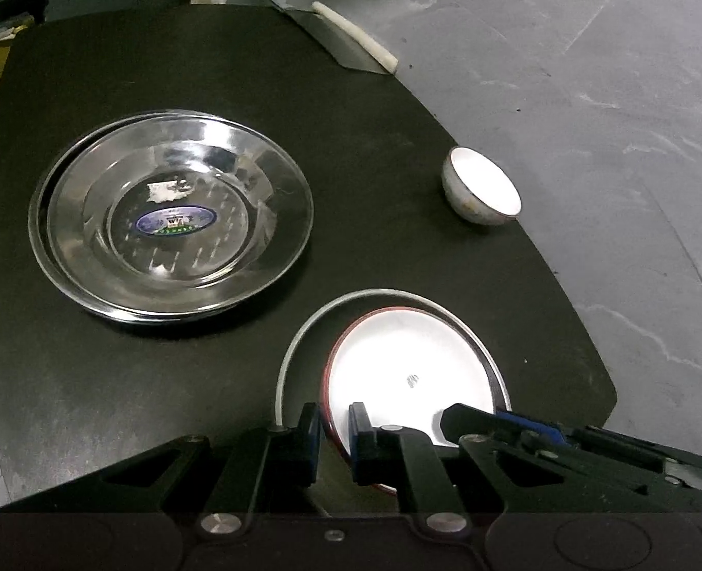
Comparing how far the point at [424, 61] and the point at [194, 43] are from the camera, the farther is the point at [424, 61].
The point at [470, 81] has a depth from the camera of 15.5 inches.
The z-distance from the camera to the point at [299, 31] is 17.7 inches.
